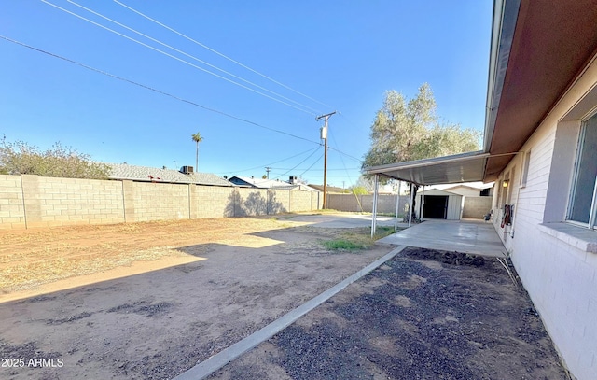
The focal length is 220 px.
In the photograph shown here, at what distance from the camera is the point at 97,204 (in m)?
8.95

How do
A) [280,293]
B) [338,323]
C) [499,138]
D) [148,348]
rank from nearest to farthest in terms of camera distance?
[148,348]
[338,323]
[280,293]
[499,138]

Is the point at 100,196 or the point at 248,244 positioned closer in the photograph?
the point at 248,244

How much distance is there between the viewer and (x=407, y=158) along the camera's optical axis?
1216 cm

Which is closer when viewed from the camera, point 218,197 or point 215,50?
point 215,50

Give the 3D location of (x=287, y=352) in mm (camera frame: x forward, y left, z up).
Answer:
(1882, 93, -1407)

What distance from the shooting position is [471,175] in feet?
31.4

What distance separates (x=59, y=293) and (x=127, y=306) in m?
1.25

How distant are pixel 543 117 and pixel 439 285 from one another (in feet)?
10.1

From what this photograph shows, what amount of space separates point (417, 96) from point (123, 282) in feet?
47.1

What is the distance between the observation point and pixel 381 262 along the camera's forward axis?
15.2ft

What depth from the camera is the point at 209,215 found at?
43.2 ft

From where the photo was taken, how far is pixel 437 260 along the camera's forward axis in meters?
4.92

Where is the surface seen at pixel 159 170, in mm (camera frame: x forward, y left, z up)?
(21094, 13554, 1904)

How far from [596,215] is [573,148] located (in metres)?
1.22

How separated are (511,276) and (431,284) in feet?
5.49

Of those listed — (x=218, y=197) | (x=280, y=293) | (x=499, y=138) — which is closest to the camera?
(x=280, y=293)

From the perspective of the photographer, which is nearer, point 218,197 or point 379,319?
point 379,319

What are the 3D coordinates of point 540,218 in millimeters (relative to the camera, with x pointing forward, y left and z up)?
(3008, -3355, -388)

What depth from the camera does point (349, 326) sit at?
7.57 ft

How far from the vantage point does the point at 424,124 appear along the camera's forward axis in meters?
12.0

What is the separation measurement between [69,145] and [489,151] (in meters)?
17.9

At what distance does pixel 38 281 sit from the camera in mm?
3428
